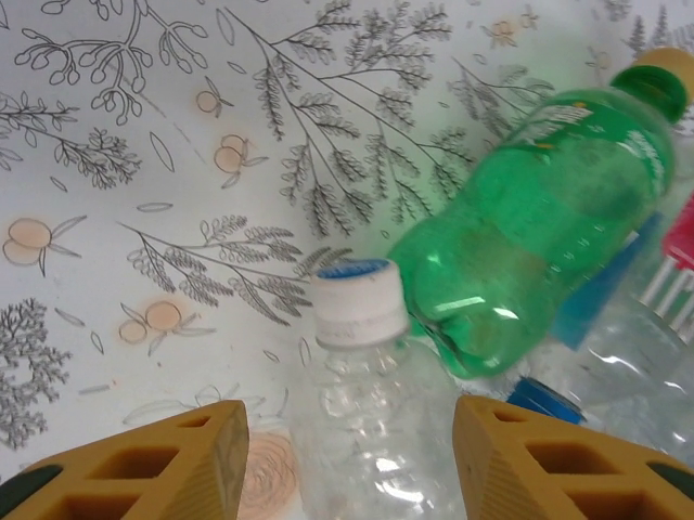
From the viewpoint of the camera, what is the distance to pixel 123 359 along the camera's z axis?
0.15m

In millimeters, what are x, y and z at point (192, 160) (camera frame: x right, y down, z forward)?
(-52, -34, 147)

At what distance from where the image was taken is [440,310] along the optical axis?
0.14 meters

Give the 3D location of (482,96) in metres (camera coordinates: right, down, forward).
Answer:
(0.062, -0.072, 0.187)

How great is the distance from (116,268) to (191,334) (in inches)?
1.36

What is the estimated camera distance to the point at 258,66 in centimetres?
15.0

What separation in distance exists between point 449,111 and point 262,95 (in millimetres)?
80

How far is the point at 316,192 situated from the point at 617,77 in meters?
0.14

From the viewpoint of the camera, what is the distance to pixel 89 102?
0.13 m

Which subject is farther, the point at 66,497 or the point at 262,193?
the point at 262,193

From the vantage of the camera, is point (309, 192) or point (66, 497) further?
point (309, 192)

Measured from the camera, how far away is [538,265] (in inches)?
5.56

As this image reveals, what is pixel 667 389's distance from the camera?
19.5cm

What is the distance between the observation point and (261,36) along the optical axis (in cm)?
14.9

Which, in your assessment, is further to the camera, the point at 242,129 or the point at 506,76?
the point at 506,76

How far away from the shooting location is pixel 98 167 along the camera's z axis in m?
0.14

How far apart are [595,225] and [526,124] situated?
1.90 inches
